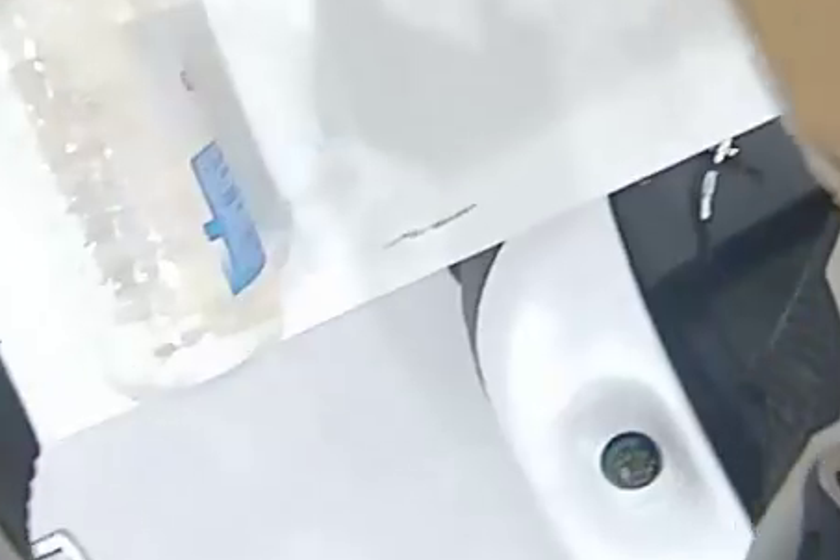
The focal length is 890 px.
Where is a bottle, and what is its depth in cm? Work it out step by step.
Position in the image: (84, 13)
Edge pixels: (34, 134), (218, 54)
Apparent size = sqrt((218 - 34)^2 + (134 - 54)^2) = 201 px
Physical size ≈ 6.9 cm
Distance from the camera = focal length * physical size / apparent size = 890 * 6.9 / 201 = 30.6 cm
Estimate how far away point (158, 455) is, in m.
1.114
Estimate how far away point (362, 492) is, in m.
1.111
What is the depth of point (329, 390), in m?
1.077
